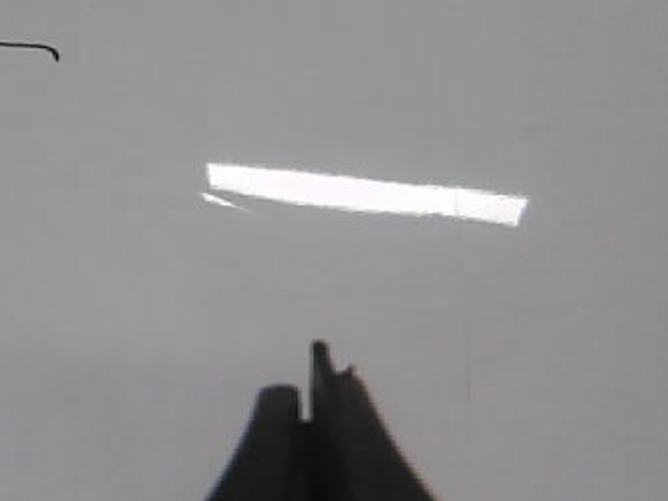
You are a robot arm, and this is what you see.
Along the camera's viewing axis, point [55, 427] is 13.9 in out.
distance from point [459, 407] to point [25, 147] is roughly 7.2 in
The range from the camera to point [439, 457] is 14.2 in.
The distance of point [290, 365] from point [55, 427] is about 3.4 in.
